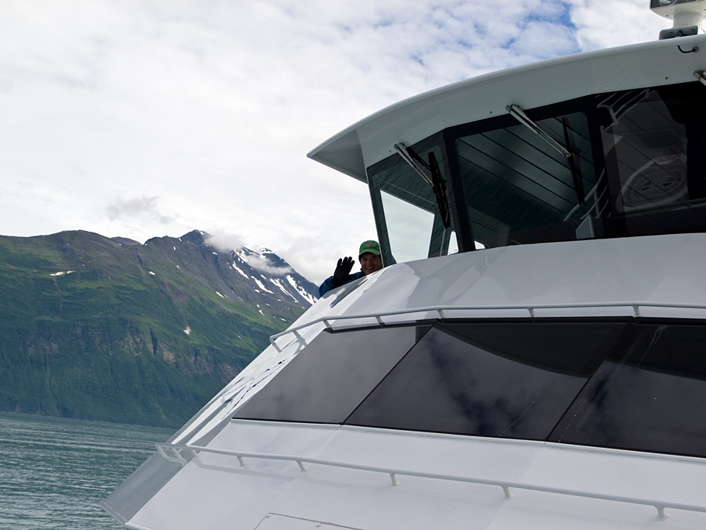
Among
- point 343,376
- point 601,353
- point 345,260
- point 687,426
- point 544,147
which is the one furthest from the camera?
point 345,260

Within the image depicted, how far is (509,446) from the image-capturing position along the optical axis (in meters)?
3.41

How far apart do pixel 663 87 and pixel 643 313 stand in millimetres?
1846

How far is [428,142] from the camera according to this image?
6.14 meters

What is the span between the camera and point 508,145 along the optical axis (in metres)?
5.62

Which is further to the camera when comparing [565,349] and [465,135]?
[465,135]

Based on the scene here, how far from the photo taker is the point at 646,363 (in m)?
3.61

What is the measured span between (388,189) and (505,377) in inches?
133

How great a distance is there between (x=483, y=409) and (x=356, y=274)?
3.27 meters

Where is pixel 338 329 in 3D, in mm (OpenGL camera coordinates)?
(-97, -437, -5084)

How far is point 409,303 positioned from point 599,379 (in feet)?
5.33

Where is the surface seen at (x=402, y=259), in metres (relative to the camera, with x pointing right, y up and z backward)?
(0.45, 0.05, -6.78)

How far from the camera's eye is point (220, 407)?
5253 mm

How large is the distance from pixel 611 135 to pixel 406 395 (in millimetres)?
2437

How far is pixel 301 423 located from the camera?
427 centimetres

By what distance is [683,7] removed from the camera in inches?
224

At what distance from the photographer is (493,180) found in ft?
19.0

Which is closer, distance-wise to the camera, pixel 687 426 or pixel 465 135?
pixel 687 426

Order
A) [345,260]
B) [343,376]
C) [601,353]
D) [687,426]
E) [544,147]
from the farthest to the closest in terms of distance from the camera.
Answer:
1. [345,260]
2. [544,147]
3. [343,376]
4. [601,353]
5. [687,426]

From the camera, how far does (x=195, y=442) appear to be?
4.72m

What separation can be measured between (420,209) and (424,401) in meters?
2.79

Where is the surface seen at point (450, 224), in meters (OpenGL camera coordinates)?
(0.79, 0.33, -6.09)

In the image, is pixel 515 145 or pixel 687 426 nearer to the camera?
pixel 687 426
